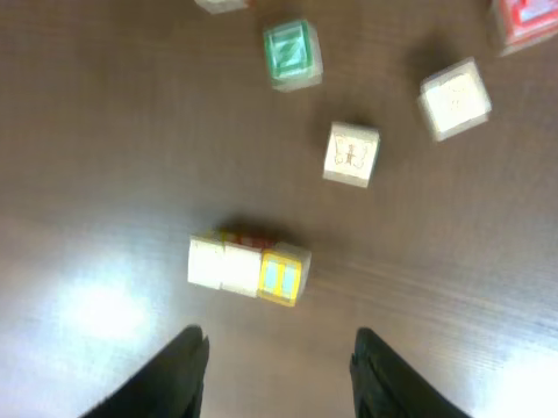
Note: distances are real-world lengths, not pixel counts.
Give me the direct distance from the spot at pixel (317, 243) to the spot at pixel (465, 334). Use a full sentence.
The distance of the spot at pixel (317, 243) from the spot at pixel (465, 334) is about 12.6 centimetres.
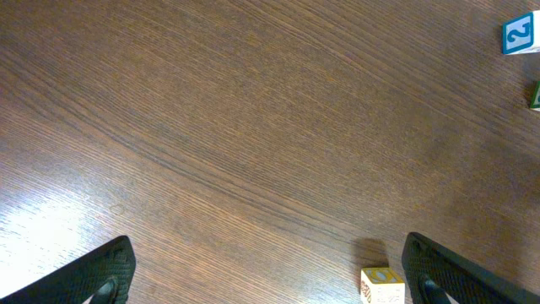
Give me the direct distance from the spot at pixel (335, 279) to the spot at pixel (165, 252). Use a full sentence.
The distance of the spot at pixel (335, 279) from the spot at pixel (165, 252) is about 16.9 centimetres.
